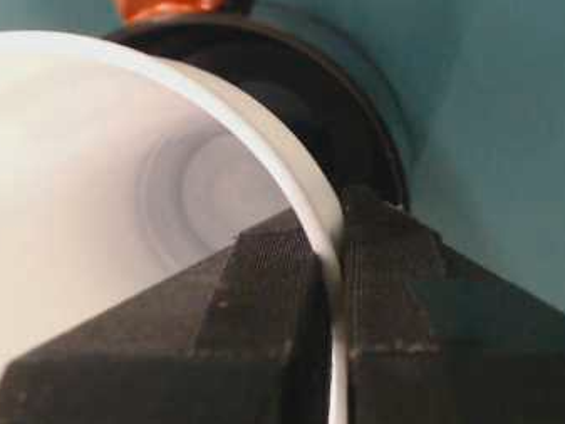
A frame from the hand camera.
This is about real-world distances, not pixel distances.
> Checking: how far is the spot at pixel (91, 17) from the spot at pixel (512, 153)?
10.3 cm
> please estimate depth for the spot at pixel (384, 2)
23.9 cm
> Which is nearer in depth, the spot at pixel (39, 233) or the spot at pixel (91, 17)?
The spot at pixel (39, 233)
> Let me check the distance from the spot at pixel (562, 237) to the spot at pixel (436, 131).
3.9 cm
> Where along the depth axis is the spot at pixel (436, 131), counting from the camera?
24.4 cm
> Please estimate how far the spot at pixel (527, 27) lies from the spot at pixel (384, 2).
3.3 cm
